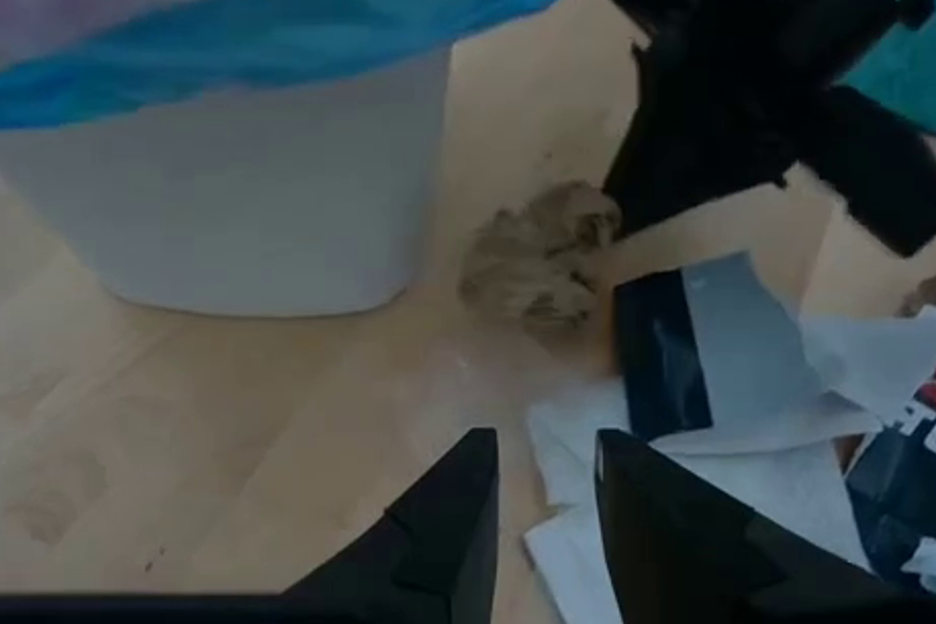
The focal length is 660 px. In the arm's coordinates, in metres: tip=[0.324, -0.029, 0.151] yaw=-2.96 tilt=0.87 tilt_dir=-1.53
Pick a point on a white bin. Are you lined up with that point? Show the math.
White bin: pixel (236, 199)
Spot straight below the gripper: (456, 602)
Gap right in the image ≈ -0.079 m
Gap up in the image ≈ 0.101 m
Image right, in the arm's axes = (cos(yaw), sin(yaw)) = (cos(-2.96), sin(-2.96)) = (-0.984, -0.181)
Image up, in the arm's axes = (-sin(yaw), cos(yaw)) = (0.181, -0.984)
Move = gap right × image right + gap up × image up = -0.079 × (-0.984, -0.181) + 0.101 × (0.181, -0.984) = (0.096, -0.085) m
Target = tip + move = (0.324, -0.029) + (0.096, -0.085) = (0.420, -0.114) m
Length of the move = √(0.096² + (-0.085)²) = 0.128 m
Lined up (within 0.02 m)? 0.128 ≥ 0.02, so no
